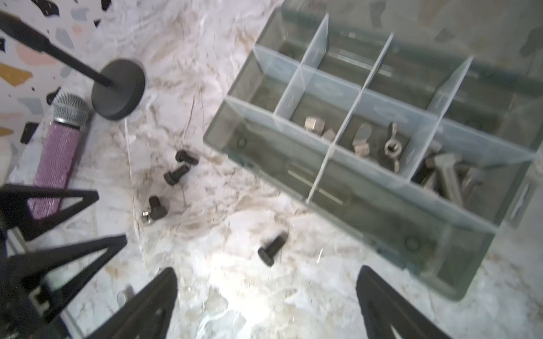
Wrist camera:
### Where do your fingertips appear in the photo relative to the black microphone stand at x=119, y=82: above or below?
Below.

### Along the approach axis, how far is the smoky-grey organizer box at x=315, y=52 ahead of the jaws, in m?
About 0.209 m.

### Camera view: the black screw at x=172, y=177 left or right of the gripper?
Left.

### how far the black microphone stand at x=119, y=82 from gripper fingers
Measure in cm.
About 41.9 cm.

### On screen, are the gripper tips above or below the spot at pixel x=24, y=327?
Above.

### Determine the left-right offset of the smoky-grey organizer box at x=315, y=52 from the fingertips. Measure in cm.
5.8 cm to the right.

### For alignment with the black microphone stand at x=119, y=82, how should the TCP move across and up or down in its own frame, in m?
0.273 m to the left / 0.063 m up.

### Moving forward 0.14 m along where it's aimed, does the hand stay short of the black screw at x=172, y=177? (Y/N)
Y.

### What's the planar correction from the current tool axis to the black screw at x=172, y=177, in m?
0.145 m to the left / 0.052 m down.

